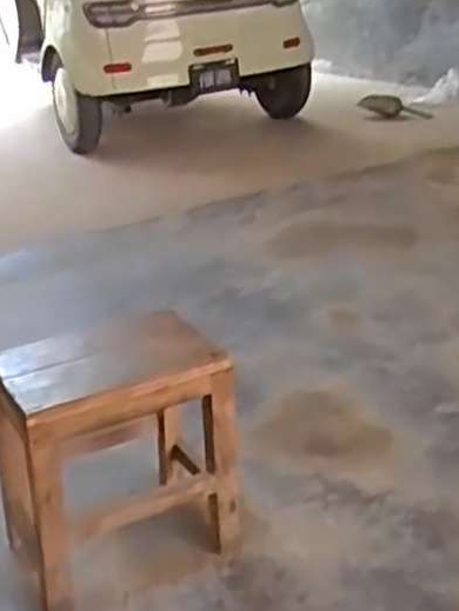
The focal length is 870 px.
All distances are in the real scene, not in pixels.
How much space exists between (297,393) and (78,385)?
1.877 feet

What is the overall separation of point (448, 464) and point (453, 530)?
0.480 ft

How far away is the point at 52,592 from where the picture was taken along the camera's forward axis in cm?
106.2

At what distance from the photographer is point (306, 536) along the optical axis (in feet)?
4.033

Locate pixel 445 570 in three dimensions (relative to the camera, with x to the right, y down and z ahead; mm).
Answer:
(273, 334, 1165)

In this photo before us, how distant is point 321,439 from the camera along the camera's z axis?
4.699 ft

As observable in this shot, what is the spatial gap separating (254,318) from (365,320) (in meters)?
0.223

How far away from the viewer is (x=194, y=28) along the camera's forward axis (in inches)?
110.54

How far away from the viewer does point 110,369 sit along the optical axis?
1082 mm

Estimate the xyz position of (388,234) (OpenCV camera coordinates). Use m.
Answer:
(0.389, -0.175, 2.140)

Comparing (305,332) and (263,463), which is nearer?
(263,463)

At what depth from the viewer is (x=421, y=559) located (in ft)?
3.895

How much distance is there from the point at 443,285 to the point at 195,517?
859 mm

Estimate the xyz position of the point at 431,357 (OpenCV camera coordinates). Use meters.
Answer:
(0.363, 0.091, 1.611)

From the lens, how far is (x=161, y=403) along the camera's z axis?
3.476 ft

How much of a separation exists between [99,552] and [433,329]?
0.799 meters

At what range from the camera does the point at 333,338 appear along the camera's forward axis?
180.0 centimetres

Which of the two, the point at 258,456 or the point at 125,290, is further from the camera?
the point at 125,290

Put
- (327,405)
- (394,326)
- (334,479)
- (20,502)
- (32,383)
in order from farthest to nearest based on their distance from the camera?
(394,326) → (327,405) → (334,479) → (20,502) → (32,383)

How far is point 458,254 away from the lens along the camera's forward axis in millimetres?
1947

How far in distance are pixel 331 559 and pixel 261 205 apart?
138.3 cm

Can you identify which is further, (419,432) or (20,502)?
(419,432)

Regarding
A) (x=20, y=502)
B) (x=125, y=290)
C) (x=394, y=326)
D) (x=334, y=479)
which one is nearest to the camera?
(x=20, y=502)
